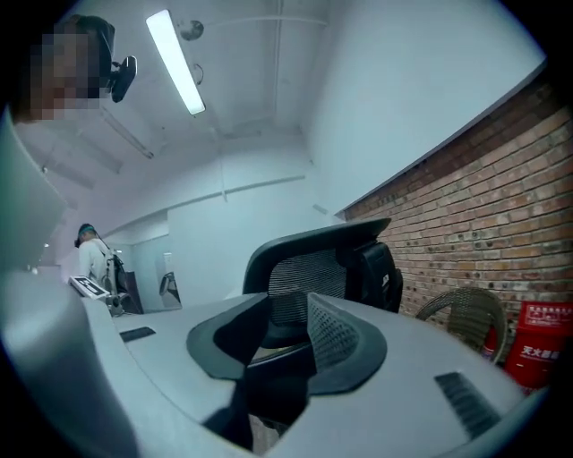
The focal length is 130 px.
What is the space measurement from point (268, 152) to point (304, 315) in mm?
2330

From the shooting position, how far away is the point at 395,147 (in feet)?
2.297

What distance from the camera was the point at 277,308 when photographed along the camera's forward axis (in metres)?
0.181

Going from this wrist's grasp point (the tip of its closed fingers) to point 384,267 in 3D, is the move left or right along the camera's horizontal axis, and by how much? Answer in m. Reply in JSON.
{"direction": "right", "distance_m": 0.130}

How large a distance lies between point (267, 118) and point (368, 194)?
2037 millimetres

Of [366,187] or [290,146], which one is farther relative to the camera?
[290,146]

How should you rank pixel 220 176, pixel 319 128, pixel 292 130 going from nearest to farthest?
1. pixel 319 128
2. pixel 220 176
3. pixel 292 130

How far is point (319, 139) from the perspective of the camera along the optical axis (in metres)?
1.665

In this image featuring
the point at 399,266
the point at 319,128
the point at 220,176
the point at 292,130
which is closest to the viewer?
the point at 399,266

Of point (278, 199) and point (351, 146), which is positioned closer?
point (351, 146)

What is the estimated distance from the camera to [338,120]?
114.5 centimetres

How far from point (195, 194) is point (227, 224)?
2.433 ft

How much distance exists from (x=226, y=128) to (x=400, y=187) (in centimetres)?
263.3

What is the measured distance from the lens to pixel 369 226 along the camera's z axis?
0.536 feet

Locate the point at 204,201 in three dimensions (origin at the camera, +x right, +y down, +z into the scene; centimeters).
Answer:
(-126.5, -40.4, 184.2)

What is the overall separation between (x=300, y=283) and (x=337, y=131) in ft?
5.320

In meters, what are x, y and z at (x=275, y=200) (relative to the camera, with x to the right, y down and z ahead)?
(-0.189, -0.404, 1.950)

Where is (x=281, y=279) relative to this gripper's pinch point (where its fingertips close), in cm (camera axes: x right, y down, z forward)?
(-0.2, 1.8, 7.4)

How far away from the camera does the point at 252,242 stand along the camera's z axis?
1830 millimetres

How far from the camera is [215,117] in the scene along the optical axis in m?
1.673

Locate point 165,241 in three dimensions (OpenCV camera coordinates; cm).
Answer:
(-311.2, 32.1, 272.6)

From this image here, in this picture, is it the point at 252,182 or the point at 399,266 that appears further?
the point at 252,182

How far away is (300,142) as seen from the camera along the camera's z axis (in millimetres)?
2117

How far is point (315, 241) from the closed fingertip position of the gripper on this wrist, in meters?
0.068

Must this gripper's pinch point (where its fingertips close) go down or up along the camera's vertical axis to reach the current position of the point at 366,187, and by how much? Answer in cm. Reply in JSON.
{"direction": "up", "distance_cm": 42.7}

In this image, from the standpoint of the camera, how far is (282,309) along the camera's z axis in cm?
18.2

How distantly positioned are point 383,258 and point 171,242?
2.474 meters
